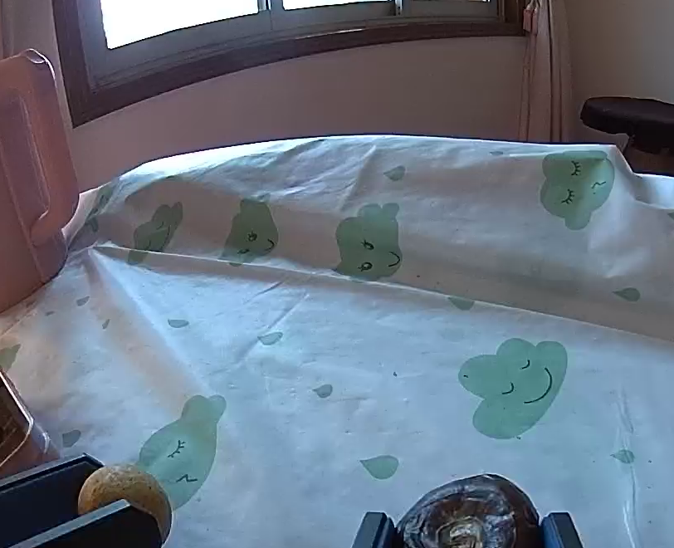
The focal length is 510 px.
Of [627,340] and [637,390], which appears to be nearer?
[637,390]

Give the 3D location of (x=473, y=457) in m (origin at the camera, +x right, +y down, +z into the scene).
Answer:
(0.048, 0.065, 0.169)

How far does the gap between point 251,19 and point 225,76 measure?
0.211 metres

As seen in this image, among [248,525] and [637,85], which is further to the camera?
[637,85]

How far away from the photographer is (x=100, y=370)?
0.877 ft

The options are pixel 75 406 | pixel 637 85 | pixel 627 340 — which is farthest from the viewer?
pixel 637 85

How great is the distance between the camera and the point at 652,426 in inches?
6.38

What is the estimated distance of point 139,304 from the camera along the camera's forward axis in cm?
31.7

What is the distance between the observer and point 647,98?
1.897 m

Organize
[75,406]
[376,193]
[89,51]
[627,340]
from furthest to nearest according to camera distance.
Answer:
1. [89,51]
2. [376,193]
3. [75,406]
4. [627,340]

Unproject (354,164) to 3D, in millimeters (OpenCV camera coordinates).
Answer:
(9, -72, 334)

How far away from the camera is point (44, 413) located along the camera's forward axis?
0.807 ft

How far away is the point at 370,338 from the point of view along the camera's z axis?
245 millimetres

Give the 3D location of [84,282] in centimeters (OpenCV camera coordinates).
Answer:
(-20.7, -0.4, 38.1)

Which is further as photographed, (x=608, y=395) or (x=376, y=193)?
(x=376, y=193)

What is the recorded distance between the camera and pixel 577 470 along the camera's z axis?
152 millimetres

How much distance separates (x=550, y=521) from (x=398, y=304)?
17.8cm

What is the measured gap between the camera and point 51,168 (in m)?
0.375

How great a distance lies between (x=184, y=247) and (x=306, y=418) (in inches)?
8.52

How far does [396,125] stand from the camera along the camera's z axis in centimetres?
169.5

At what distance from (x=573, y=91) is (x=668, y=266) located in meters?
2.299

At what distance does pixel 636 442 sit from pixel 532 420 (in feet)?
0.137

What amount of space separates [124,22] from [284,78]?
0.486 metres
